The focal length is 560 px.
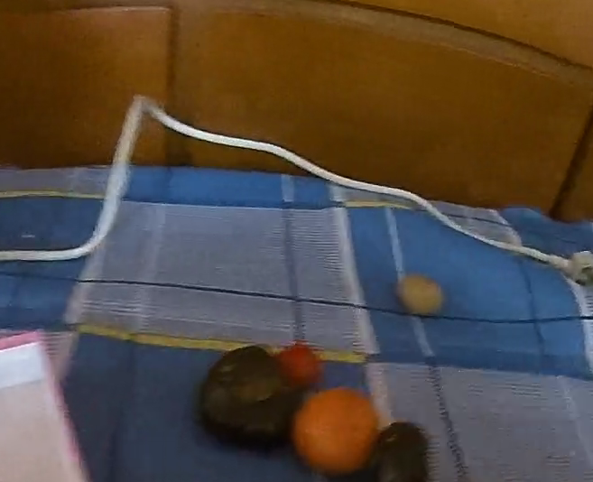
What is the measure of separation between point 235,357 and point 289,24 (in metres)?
0.305

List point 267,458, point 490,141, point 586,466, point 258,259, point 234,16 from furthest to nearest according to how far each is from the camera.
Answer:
1. point 490,141
2. point 234,16
3. point 258,259
4. point 586,466
5. point 267,458

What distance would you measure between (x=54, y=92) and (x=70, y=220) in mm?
142

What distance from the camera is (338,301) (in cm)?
35.9

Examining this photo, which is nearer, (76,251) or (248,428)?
(248,428)

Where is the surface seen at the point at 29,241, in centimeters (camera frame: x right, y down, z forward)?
(-18.7, -0.8, 36.2)

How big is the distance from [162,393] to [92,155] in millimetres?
293

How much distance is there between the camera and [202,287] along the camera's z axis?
347 mm

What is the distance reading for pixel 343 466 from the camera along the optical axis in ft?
0.764

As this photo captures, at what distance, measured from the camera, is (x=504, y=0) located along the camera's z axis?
439 mm

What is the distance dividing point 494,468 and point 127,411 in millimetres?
194

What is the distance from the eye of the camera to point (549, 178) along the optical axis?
537 mm

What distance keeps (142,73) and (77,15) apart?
7.9 centimetres

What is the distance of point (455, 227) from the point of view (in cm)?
46.6

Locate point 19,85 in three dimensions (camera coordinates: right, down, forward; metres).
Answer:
(-0.239, -0.153, 0.441)

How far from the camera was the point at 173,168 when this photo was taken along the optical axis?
1.536ft

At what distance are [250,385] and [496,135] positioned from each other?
0.377 m

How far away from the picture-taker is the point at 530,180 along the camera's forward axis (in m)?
0.537

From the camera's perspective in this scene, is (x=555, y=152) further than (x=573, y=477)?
Yes

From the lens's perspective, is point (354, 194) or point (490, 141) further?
point (490, 141)

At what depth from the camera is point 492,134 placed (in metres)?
0.508

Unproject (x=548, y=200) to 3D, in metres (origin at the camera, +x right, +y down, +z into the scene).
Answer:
(0.266, -0.055, 0.552)

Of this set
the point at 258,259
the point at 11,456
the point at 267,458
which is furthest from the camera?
the point at 258,259
